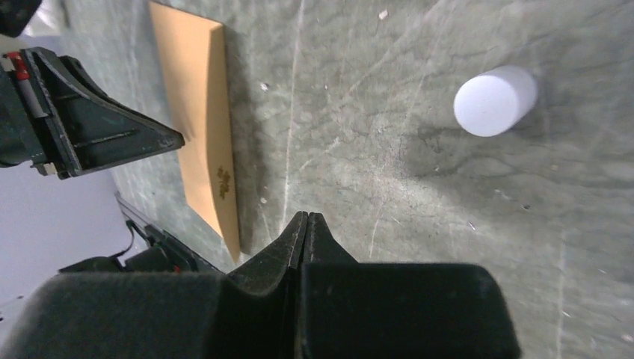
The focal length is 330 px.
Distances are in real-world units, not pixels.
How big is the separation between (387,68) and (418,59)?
0.050ft

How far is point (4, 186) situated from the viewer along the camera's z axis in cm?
59.3

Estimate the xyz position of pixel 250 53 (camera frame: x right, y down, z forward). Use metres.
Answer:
(-0.046, -0.080, 0.207)

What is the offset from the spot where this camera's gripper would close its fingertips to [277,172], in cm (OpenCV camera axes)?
(-2.8, -2.3, 8.7)

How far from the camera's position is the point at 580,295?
0.399 ft

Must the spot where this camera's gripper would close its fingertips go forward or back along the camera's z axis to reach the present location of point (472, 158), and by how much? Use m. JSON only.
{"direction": "back", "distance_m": 0.018}

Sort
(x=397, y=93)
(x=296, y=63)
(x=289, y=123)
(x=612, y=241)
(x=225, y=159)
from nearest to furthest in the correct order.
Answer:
(x=612, y=241)
(x=397, y=93)
(x=296, y=63)
(x=289, y=123)
(x=225, y=159)

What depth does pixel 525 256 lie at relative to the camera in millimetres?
131

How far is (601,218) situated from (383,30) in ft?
0.350

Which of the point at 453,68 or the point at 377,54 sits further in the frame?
the point at 377,54

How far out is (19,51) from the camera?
0.242 metres

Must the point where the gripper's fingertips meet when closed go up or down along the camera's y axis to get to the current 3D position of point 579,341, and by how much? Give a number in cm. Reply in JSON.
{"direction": "down", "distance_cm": 4.7}

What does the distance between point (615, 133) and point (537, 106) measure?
2.3cm

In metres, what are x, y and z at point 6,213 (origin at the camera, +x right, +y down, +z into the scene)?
(-0.594, 0.067, 0.602)

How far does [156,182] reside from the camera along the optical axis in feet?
1.534

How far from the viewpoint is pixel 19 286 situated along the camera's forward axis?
637 mm

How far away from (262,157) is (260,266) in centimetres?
16.6

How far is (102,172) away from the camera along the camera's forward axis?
70.6 centimetres

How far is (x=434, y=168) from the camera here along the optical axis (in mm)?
145

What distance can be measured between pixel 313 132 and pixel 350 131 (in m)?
0.029

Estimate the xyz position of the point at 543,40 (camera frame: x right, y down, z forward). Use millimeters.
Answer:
(70, -44, 101)

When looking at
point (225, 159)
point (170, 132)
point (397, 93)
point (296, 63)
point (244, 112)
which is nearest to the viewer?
point (397, 93)

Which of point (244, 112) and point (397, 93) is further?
point (244, 112)

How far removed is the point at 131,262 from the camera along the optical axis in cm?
49.6

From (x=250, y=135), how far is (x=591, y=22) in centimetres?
19.9

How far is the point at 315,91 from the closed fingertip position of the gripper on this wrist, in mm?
73

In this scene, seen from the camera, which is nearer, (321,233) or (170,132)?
(321,233)
